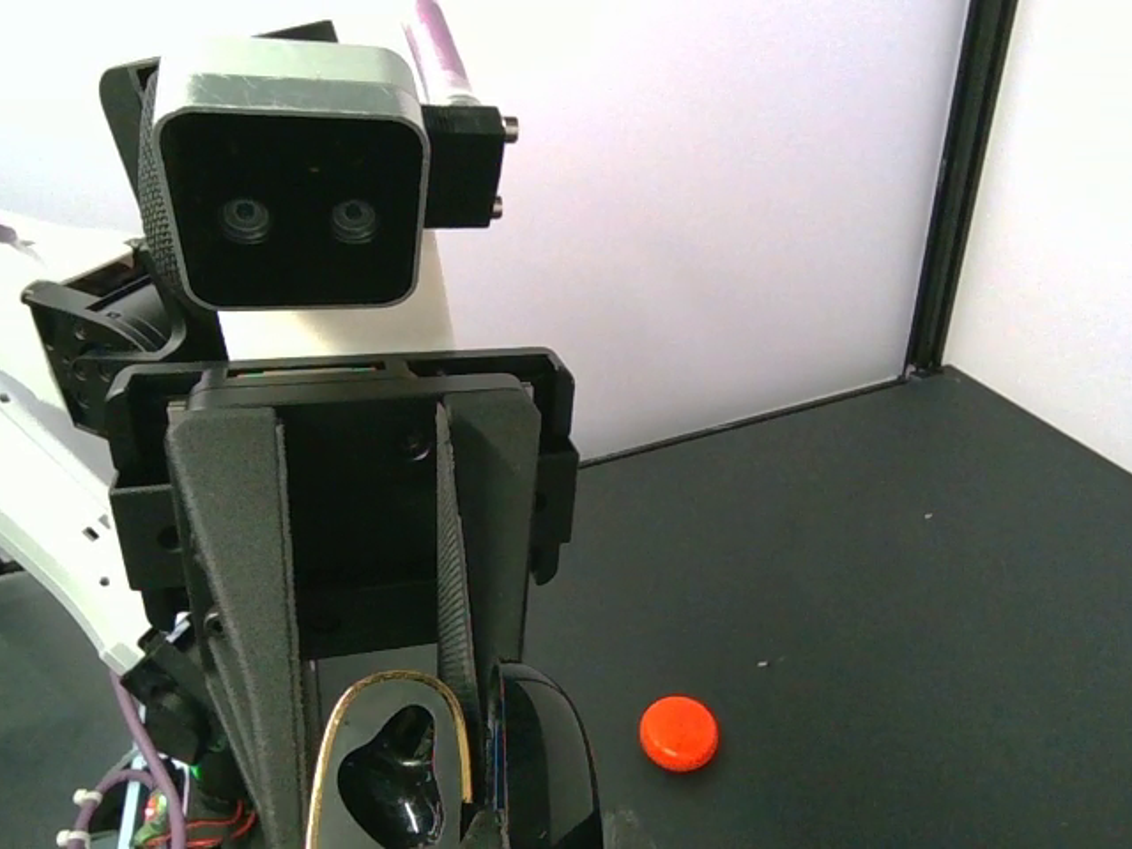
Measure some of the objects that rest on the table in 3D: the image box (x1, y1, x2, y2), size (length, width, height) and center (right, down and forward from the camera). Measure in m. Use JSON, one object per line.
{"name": "orange bottle cap", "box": [640, 695, 718, 773], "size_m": [0.044, 0.041, 0.019], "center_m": [0.073, 0.200, 0.489]}

